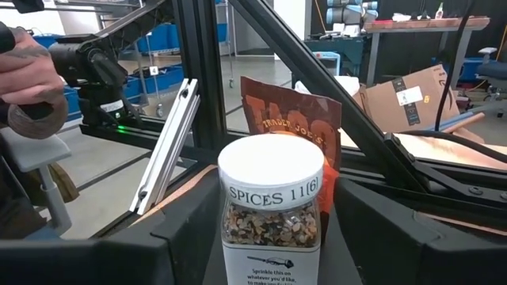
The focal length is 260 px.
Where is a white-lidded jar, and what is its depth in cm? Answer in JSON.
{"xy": [270, 203], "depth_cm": 9.3}
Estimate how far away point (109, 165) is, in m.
2.14
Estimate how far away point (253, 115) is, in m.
0.18
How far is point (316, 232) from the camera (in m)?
0.11
